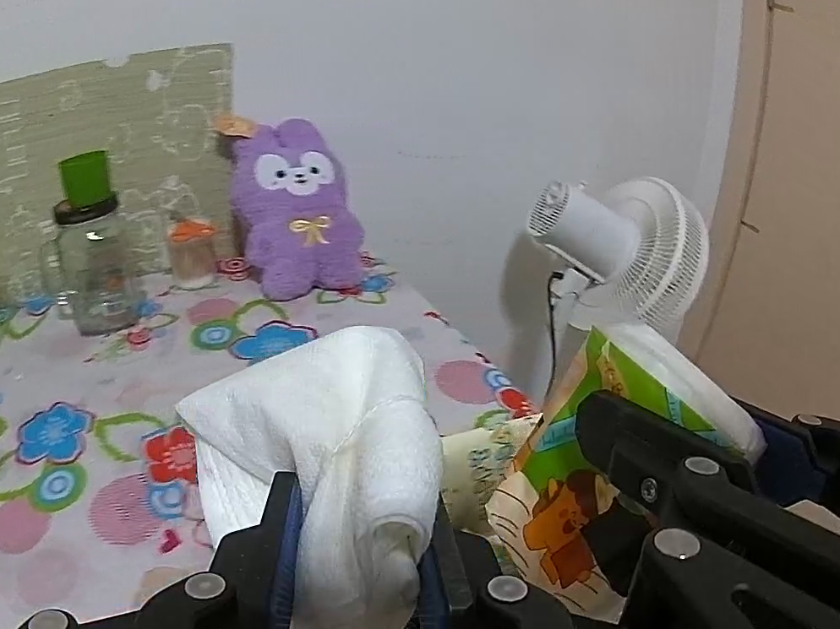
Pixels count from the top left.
Given that the white paper towel at (345, 432) won't move, must the small orange-lidded jar go left or right to reach it?
=> right
Direction in the image for moving the small orange-lidded jar to the white paper towel at (345, 432)? Answer up or down.
=> down
relative to the camera, is the white paper towel at (345, 432) farther or closer than the small orange-lidded jar?
=> closer
As the camera sees it, how much left or right, up or down, and forward or back does the purple plush bunny at (298, 213) need to travel to get to the small orange-lidded jar at (193, 251)?
=> 4.8 inches left, 1.4 inches down, 0.7 inches forward
